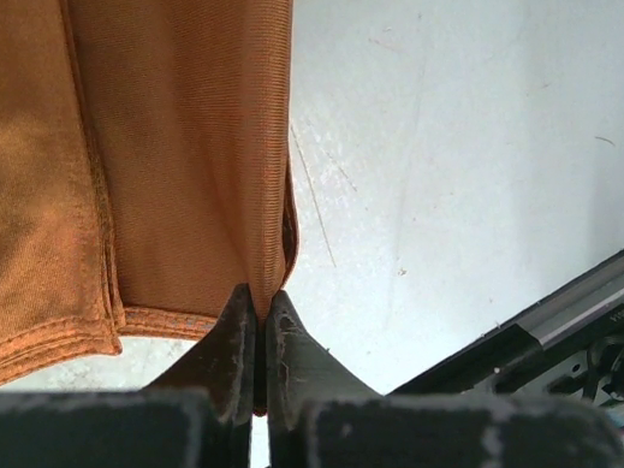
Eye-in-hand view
The depth of the spot at pixel (305,202) exceeds that of the spot at pixel (208,187) by 51 millimetres.
The spot at pixel (515,392) lies at a distance from the spot at pixel (362,154) of about 189 millimetres.
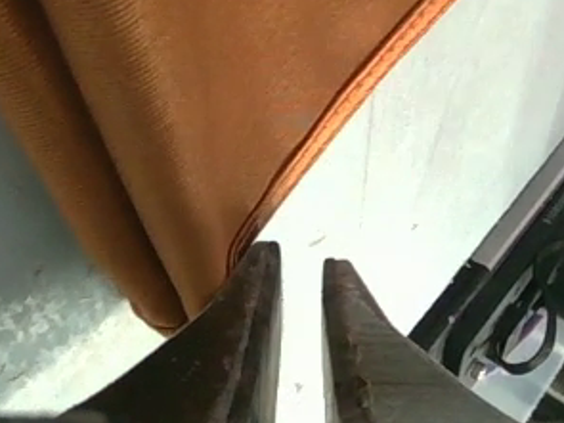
The depth of the spot at pixel (329,289) exceeds that of the spot at pixel (348,347) by 24 millimetres.
The spot at pixel (446,94) lies at a distance from the spot at pixel (266,320) of about 124 millimetres.
